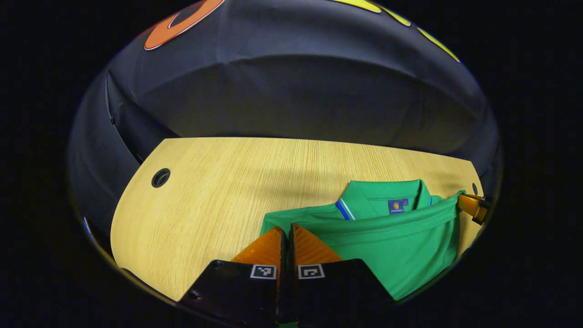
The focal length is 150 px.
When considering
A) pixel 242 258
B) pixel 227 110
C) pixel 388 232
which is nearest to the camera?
pixel 242 258

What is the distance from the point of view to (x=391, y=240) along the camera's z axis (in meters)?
0.127

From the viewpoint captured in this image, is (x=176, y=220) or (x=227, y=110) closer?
(x=176, y=220)

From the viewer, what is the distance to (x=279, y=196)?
0.185 m

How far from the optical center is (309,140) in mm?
258

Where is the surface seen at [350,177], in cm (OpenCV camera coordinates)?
(8.8, 1.9, 20.1)

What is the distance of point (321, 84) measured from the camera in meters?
0.167

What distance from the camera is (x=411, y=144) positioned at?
22.3cm

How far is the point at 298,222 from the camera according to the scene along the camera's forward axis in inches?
6.08

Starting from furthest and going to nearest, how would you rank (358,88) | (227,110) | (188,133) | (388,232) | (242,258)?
(188,133) → (227,110) → (358,88) → (388,232) → (242,258)

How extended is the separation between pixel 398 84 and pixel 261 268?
27.6 centimetres

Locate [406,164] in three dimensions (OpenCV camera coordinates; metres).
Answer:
(0.223, -0.004, 0.213)

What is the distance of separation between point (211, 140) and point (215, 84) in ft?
0.454

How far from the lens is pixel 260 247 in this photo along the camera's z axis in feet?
0.311

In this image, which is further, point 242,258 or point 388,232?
point 388,232

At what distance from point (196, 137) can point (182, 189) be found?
6.33 inches

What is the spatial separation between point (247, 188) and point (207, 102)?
0.187m

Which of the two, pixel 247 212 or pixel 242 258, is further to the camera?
pixel 247 212

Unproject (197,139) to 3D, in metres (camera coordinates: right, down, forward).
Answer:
(-0.214, -0.071, 0.282)

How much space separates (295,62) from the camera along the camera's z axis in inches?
5.66

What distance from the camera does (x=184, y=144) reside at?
0.273 metres

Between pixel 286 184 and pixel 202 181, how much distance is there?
137mm

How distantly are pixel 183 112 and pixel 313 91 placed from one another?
25.8 centimetres
